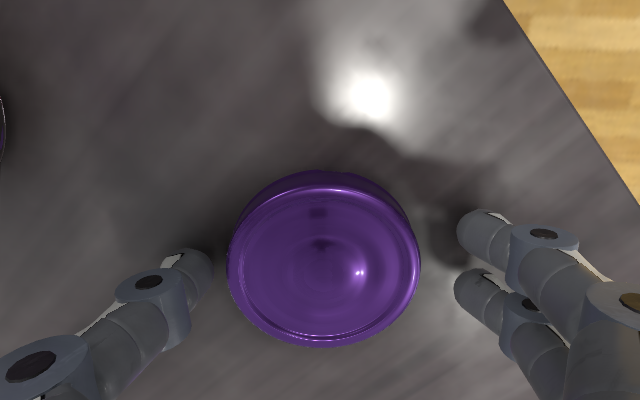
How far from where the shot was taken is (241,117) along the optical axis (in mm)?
115

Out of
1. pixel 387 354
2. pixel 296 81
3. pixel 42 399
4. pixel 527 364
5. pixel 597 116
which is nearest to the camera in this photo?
pixel 42 399

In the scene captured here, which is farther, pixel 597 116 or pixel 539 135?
pixel 597 116

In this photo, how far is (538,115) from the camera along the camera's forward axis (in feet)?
0.375

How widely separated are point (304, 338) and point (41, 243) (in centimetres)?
10.9

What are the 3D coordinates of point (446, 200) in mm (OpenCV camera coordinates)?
(46, 0, 126)

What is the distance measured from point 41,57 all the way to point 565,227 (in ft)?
0.623

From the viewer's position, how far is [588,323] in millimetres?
66

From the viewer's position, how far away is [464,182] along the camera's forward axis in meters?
0.124

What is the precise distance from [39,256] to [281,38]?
0.127m

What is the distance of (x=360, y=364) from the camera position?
0.158m

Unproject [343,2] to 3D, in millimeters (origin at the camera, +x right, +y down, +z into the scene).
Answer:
(7, -58, 102)

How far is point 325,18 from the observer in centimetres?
10.4

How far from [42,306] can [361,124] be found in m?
0.152

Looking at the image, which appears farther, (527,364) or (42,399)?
(527,364)

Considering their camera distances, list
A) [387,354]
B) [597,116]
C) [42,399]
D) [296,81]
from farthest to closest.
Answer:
[597,116] → [387,354] → [296,81] → [42,399]

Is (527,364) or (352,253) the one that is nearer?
(527,364)

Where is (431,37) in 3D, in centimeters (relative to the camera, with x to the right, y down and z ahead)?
(3.4, -5.0, 10.5)

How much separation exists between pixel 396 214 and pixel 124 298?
0.276 feet

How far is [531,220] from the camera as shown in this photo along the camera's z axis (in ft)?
0.424

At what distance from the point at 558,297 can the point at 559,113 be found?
68 mm

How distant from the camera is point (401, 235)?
11.6 cm

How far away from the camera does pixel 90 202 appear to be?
0.127 meters
